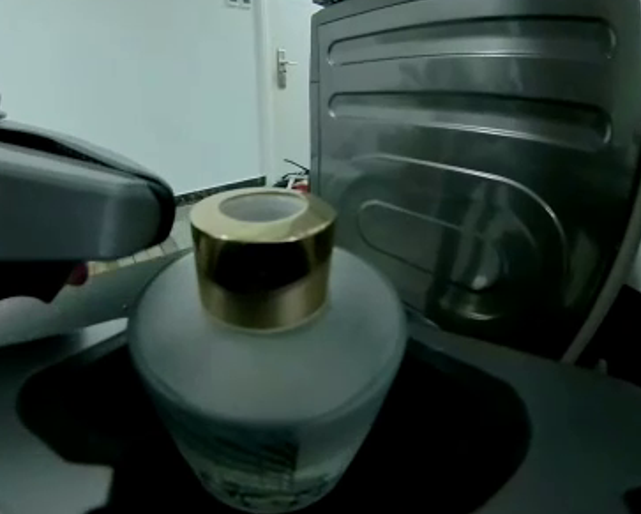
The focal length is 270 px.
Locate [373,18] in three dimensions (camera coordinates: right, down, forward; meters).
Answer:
(0.100, -0.348, 0.309)

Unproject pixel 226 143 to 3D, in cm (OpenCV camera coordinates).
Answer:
(-69.4, -84.8, 180.5)

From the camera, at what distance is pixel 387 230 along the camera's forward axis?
0.46m

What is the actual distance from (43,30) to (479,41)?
198.2 cm

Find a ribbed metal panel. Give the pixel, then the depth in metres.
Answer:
[490, 136], 0.294 metres

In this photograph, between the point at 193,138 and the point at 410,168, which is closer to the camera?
the point at 410,168

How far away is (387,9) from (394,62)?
8.2cm

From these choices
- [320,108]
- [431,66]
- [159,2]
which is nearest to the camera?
[431,66]

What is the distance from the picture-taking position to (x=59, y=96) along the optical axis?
2.879ft

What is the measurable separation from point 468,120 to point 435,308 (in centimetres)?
29.1

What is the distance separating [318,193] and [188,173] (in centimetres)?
154.9

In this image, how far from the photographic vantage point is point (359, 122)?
1.357ft

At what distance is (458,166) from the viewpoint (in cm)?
33.7

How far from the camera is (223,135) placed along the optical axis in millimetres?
1753

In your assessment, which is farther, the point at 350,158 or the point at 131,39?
the point at 131,39

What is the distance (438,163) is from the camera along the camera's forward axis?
1.160ft

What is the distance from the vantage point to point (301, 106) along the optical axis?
2121 millimetres

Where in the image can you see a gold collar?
(260,262)

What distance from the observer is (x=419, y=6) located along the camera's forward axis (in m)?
0.26
